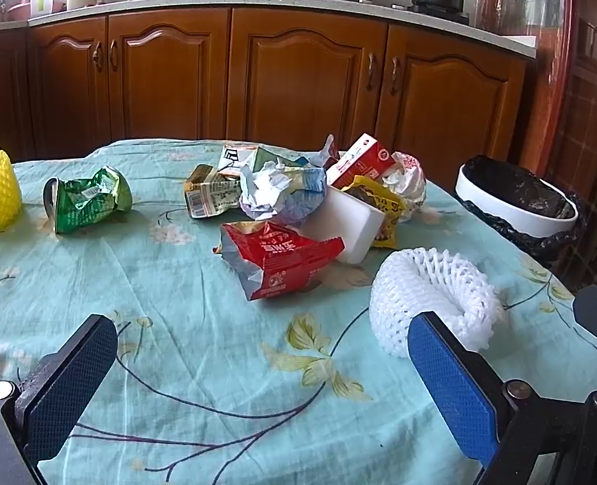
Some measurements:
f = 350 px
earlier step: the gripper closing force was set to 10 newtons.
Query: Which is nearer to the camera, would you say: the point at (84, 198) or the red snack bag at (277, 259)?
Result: the red snack bag
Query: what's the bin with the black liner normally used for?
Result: it's normally used for holding trash.
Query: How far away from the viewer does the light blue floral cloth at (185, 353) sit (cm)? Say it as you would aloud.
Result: nineteen centimetres
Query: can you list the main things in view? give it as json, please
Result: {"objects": ["crushed green can", "red wrapper", "yellow wrapper", "white foam net", "crumpled paper", "small cartons", "white block", "floral cloth", "trash bin", "wooden cabinets", "gripper fingers"]}
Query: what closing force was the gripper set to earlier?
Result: it was set to 10 newtons.
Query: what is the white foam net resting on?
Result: the white foam net is on the light blue floral cloth.
